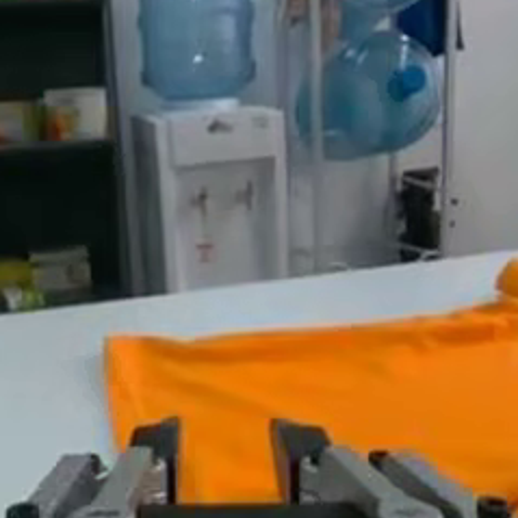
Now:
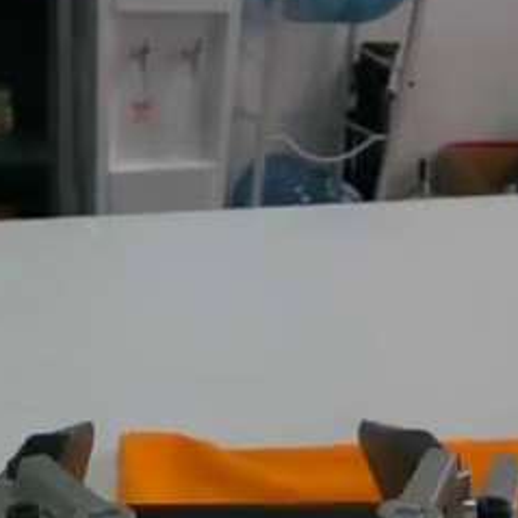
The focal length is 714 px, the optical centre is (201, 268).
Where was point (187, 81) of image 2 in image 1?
[244, 219]
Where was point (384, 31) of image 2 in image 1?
[421, 157]
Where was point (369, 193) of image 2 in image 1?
hidden
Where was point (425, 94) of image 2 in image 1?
[472, 212]
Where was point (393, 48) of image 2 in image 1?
[432, 172]
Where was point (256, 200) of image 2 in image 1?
hidden
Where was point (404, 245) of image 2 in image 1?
[431, 290]
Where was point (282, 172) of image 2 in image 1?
hidden
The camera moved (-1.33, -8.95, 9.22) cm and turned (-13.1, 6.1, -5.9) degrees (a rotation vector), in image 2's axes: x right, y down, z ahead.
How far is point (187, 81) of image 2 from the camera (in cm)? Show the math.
Match in image 1: (244, 219)
Lens distortion: small
Corrected for the turn = (244, 219) rotated by (13.1, -6.1, 5.9) degrees = (182, 51)
Disparity in y = 51 − 81 = -30 px
Pixels from centre = 51 − 268 = -217 px
Depth = (focal length × move down − pixels from centre × move ahead) ÷ disparity = (714 × (-8.95) − (-217) × 9.22) ÷ (-30) = (-6390.3 − (-2000.74)) ÷ (-30) = -4389.56 ÷ (-30) = 146.3 cm
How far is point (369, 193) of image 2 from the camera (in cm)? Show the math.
Match in image 1: hidden, so can't triangulate
Depth by eye ≈ 188.6 cm
